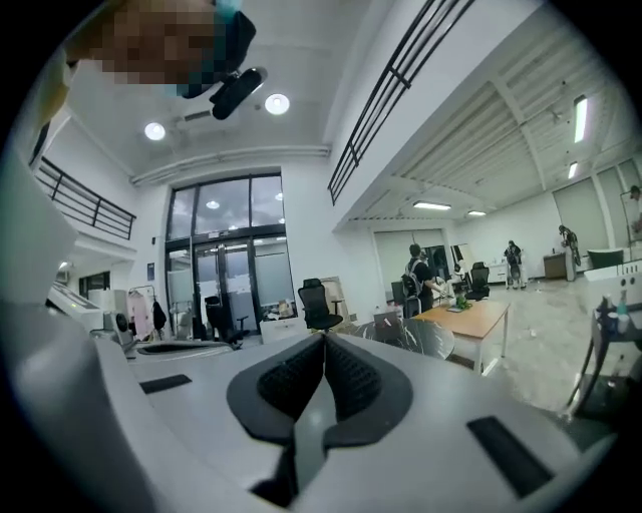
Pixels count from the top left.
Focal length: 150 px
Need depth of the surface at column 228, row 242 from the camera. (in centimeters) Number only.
363.4
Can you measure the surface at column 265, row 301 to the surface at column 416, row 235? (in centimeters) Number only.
536.0
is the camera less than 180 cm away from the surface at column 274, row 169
no
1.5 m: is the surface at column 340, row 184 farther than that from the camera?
yes
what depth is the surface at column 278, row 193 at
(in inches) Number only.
162.7
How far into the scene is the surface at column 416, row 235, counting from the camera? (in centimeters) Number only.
497.2
